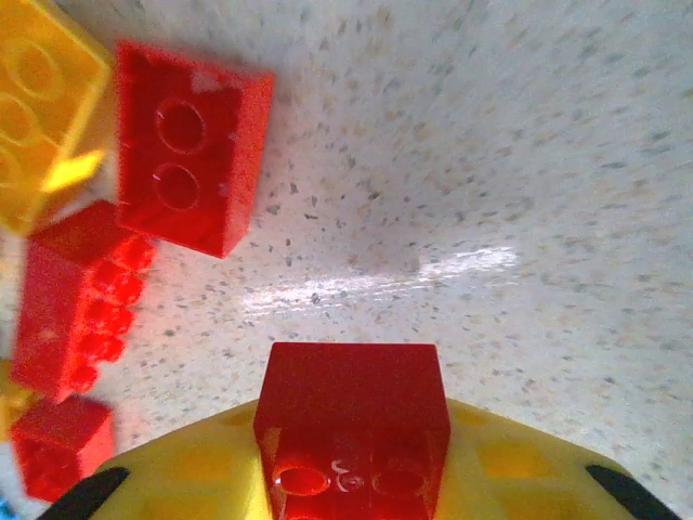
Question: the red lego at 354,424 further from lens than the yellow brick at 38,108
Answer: No.

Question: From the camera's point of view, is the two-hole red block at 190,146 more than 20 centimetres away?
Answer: No.

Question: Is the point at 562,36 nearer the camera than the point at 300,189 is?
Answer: Yes.

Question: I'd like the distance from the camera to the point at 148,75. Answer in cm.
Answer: 9.8

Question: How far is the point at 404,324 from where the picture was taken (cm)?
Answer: 14.6

